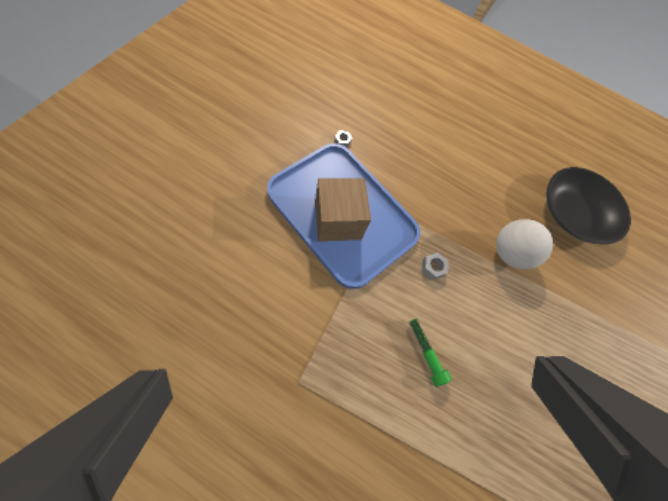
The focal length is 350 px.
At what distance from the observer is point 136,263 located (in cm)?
36.3

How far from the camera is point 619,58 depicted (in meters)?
1.68

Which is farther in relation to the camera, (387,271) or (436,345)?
(387,271)

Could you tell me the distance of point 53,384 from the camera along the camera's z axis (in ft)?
1.03

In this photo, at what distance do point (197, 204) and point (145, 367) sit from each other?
0.18 meters

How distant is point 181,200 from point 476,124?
411 millimetres

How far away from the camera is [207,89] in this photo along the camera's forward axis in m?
0.46

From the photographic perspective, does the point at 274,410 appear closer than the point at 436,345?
Yes

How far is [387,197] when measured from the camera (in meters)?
0.42

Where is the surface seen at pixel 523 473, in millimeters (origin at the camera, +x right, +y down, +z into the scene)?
(180, 212, 333)

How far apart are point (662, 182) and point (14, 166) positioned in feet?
2.75

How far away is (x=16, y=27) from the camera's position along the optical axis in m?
1.30

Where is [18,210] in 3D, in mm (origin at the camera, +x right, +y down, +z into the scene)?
(-335, -43, 369)

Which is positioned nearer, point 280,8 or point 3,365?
point 3,365

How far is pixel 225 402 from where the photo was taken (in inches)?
12.83

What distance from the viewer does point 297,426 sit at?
1.069 feet

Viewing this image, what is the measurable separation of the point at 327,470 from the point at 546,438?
219 millimetres
